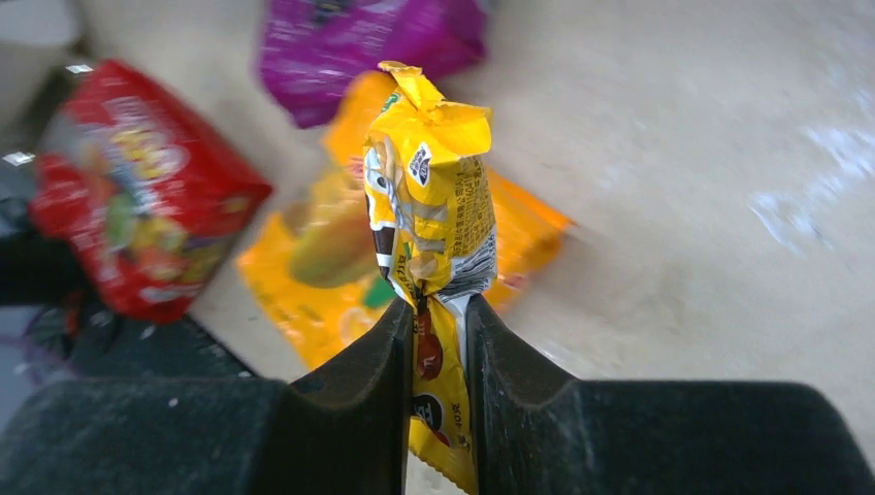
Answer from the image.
### A hand reaching in from which edge of the photo is less likely to knock the red bag @ 153,195, left or right?
right

### After spinning the image half a turn, is the red bag @ 153,195 on the right-hand side?
yes

